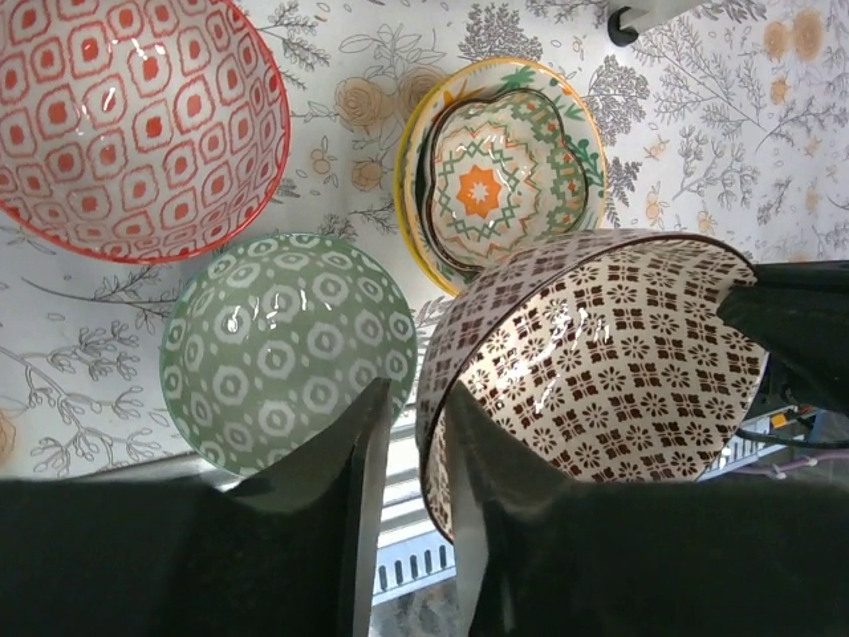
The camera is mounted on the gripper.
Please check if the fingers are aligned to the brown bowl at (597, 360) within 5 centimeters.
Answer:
no
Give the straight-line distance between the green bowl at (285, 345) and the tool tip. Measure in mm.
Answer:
152 millimeters
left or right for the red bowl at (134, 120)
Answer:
left
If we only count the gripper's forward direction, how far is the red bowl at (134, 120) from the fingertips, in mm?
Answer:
144 millimeters
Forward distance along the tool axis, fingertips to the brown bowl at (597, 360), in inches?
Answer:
1.3 inches
